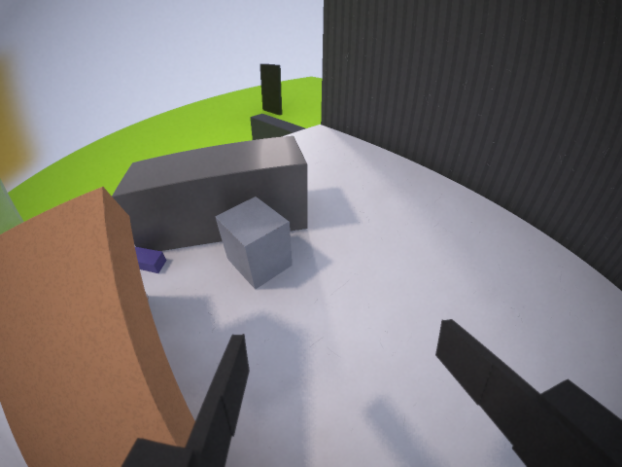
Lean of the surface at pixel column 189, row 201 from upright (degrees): 0
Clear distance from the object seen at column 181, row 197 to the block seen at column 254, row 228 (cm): 0.5
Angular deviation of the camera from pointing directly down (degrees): 47
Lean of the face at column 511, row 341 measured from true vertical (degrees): 90
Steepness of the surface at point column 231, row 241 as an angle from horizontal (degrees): 89
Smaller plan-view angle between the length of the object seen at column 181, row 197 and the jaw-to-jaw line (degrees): 10
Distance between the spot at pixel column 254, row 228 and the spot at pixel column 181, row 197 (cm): 8.6
